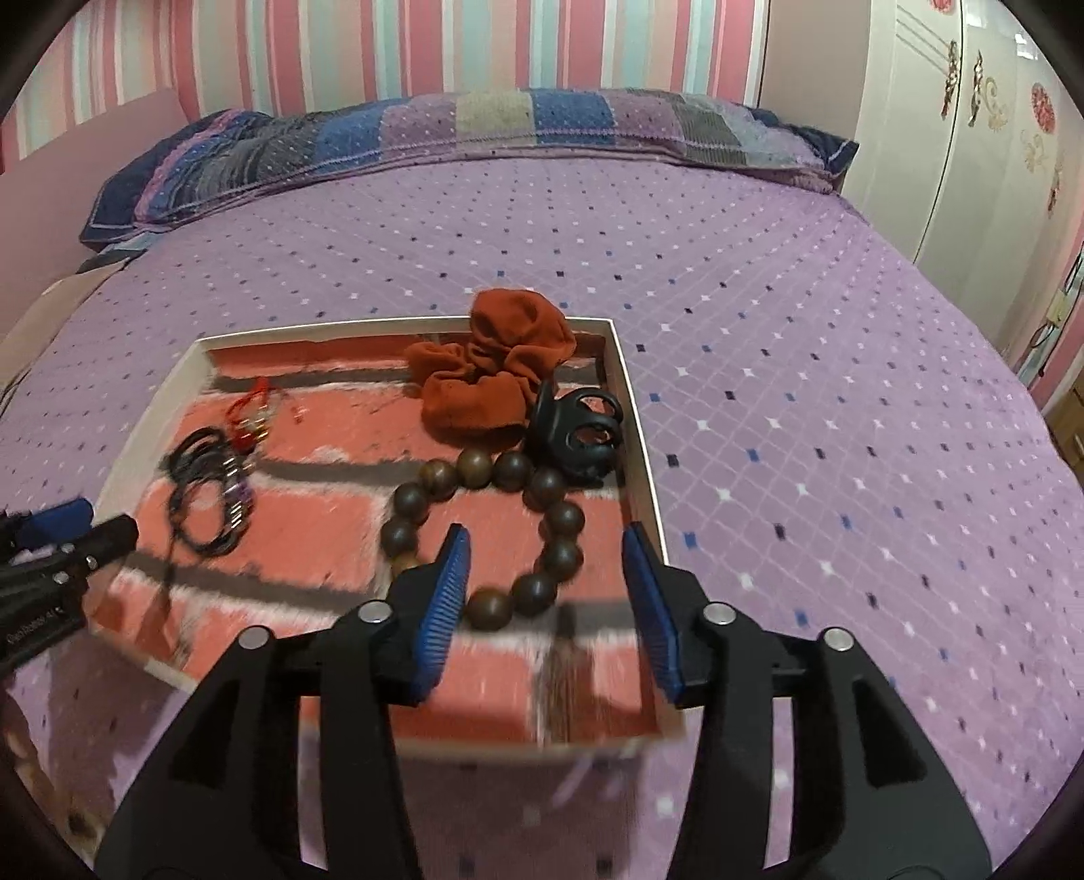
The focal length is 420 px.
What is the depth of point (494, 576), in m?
0.185
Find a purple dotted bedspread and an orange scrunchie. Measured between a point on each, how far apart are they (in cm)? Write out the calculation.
Purple dotted bedspread: at (852, 462), depth: about 22.6 cm
Orange scrunchie: at (480, 386), depth: about 21.9 cm
Gap across the image: about 24.7 cm
Depth gap = 22.6 - 21.9 = 0.7 cm
Total distance = sqrt(gap across the image^2 + depth gap^2) = sqrt(24.7^2 + 0.7^2) = 24.7 cm
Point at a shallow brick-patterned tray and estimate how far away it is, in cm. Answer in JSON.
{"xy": [562, 682], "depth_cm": 15.3}
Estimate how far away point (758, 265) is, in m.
0.410
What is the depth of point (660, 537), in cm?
16.5
